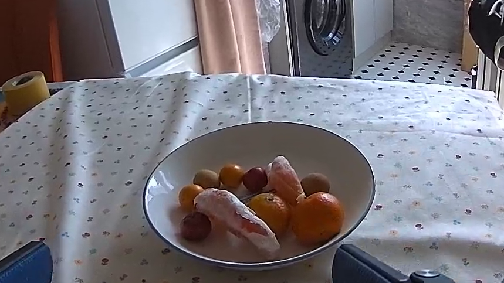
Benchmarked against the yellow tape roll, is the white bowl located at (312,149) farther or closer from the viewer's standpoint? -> closer
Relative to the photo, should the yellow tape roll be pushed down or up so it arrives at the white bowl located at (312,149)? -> down
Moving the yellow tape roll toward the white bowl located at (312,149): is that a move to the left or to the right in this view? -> right
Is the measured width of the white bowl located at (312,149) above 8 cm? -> yes
